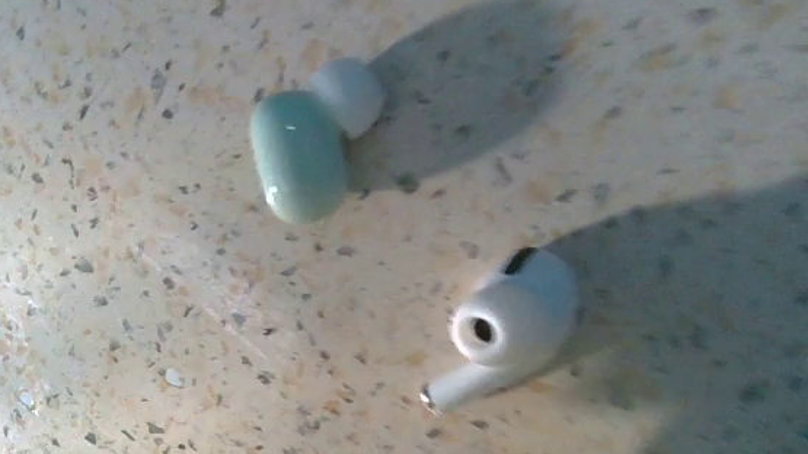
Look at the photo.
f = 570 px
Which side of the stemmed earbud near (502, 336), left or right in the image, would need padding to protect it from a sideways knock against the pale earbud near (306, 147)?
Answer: left
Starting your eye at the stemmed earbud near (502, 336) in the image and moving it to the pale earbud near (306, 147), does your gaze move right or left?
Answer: left
